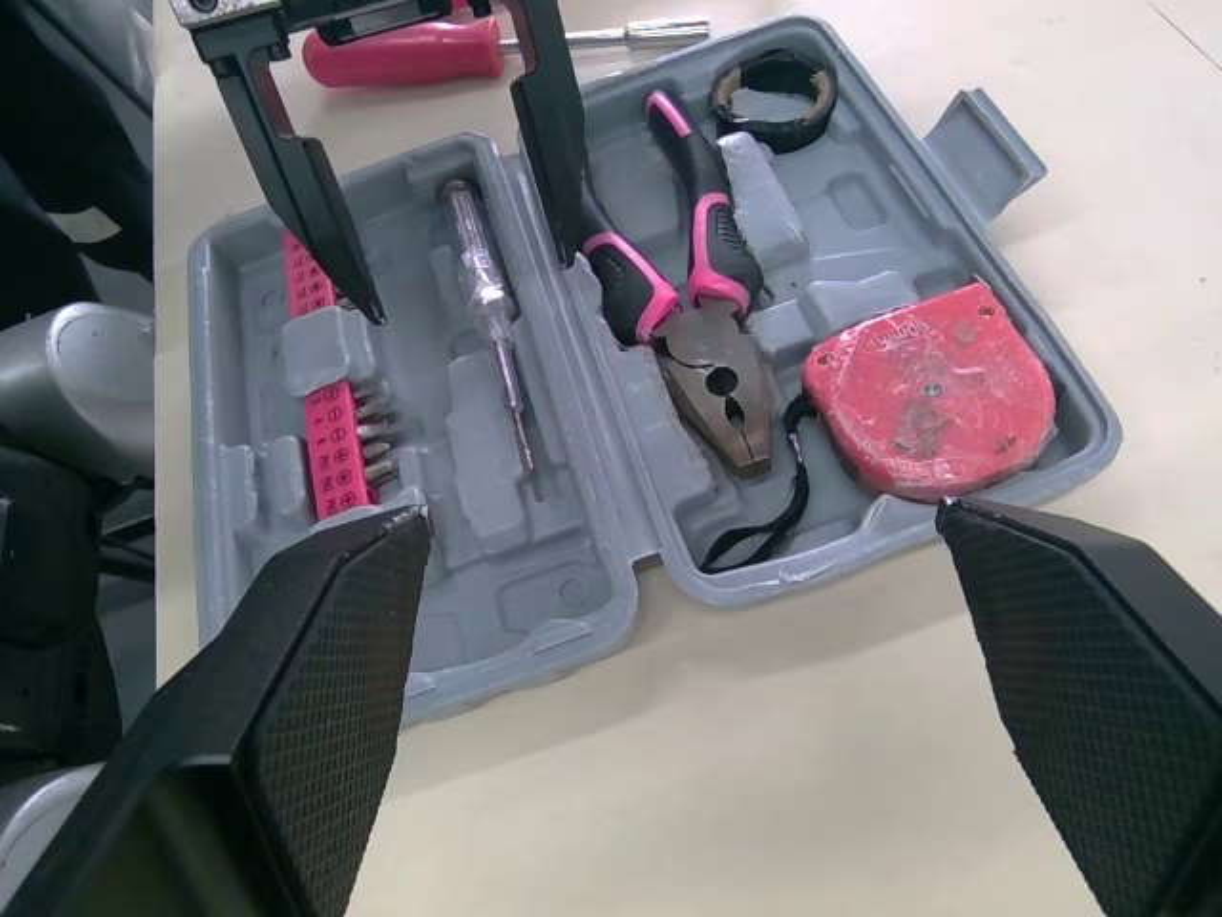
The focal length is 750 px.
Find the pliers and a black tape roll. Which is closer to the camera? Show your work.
Pliers: at (715, 371), depth ≈ 21.3 cm
Black tape roll: at (778, 71), depth ≈ 26.9 cm
Depths: 21.3 < 26.9
Closer to the camera: pliers
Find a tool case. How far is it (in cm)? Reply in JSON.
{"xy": [527, 600], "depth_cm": 21.0}
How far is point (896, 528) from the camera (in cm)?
18.7
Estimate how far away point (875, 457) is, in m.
0.189
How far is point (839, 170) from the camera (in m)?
0.252
